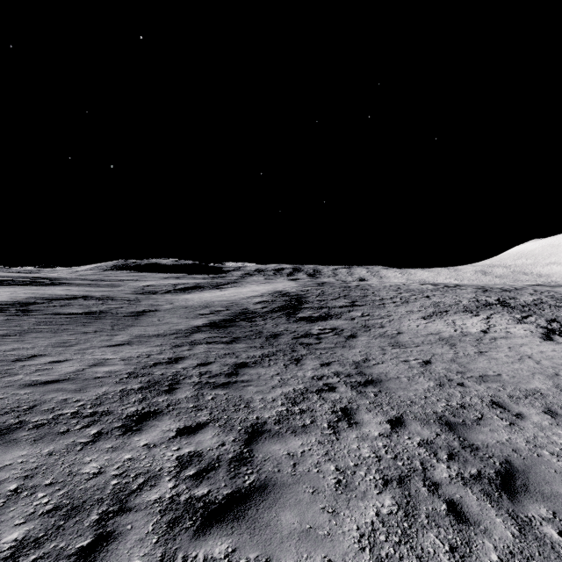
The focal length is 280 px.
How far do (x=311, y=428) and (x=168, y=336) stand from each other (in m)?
9.18

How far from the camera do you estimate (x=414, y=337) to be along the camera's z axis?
49.1ft

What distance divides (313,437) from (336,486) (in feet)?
4.08

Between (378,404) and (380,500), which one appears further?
(378,404)

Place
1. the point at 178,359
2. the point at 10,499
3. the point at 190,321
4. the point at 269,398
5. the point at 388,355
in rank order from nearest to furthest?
the point at 10,499
the point at 269,398
the point at 178,359
the point at 388,355
the point at 190,321

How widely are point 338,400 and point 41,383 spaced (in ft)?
22.9

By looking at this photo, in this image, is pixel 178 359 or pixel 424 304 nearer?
pixel 178 359

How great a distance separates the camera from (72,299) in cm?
2136

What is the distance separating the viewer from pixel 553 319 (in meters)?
20.2

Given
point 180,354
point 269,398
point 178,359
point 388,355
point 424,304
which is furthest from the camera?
point 424,304

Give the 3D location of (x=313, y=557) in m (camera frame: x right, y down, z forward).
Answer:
(0.32, 2.76, 2.81)

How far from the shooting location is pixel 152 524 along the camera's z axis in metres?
3.04

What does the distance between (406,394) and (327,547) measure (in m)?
5.42

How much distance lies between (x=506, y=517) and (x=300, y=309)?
60.0 ft

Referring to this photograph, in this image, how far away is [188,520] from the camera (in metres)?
3.13

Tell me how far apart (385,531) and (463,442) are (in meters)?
3.07

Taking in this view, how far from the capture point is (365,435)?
527 cm

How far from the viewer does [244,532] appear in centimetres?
303

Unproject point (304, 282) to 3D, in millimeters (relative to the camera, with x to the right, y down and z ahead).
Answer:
(3936, 223, 47531)

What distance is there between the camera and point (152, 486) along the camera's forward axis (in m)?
3.60

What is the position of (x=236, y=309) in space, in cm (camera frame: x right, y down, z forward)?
(-330, 213, 2094)

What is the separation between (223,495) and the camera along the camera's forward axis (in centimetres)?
353

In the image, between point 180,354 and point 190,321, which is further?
point 190,321
